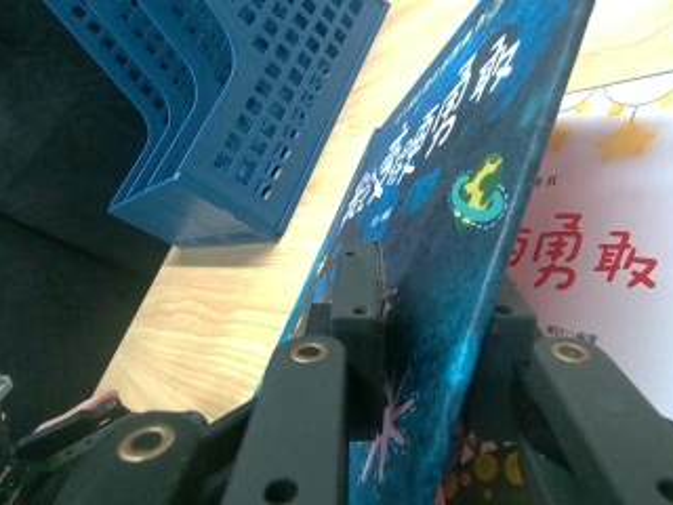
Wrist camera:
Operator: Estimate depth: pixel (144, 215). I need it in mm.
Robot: Approx. 466 millimeters.
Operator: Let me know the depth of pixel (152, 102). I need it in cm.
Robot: Approx. 54.9 centimeters.
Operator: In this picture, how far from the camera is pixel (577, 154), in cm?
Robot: Approx. 17.8 centimeters.
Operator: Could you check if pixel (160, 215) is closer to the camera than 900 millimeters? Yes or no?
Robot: Yes.
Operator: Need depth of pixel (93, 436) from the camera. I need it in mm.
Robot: Approx. 267 millimeters.
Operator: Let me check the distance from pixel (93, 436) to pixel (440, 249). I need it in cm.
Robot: Approx. 25.4 centimeters.
